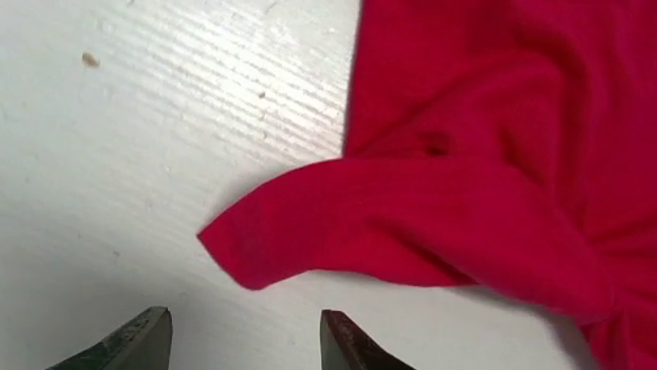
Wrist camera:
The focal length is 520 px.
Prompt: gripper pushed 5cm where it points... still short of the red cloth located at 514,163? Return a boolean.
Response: True

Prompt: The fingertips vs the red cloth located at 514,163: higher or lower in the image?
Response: Lower

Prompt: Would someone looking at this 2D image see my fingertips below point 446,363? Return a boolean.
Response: False

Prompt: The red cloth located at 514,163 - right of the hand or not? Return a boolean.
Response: True

